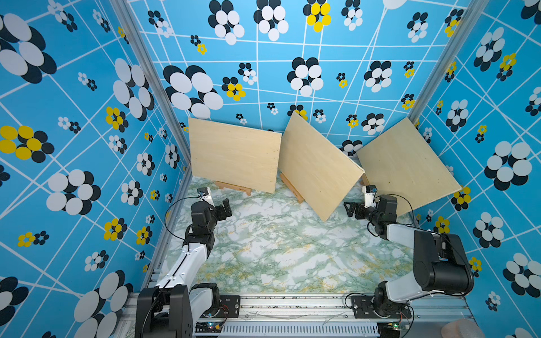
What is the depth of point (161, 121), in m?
0.970
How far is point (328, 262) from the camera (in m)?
0.856
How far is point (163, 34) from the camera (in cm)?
77.7
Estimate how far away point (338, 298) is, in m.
0.788
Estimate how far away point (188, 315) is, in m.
0.437
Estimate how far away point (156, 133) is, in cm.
94.4
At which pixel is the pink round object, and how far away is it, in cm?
(459, 329), 69.6 cm
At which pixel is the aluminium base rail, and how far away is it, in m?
(241, 315), 0.737 m
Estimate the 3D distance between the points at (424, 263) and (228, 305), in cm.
64.2
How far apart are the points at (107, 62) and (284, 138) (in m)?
0.719
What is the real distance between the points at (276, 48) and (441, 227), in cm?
100.1
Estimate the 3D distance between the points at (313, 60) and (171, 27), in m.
0.553
